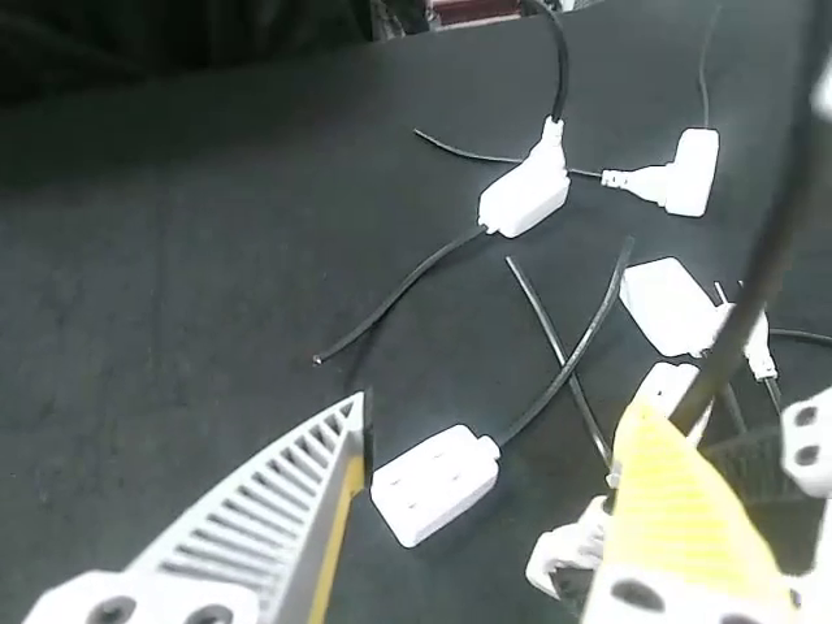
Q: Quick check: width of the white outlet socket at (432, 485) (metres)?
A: 0.032
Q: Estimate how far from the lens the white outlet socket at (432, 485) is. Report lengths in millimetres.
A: 232
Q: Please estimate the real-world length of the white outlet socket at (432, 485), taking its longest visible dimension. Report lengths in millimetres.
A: 57
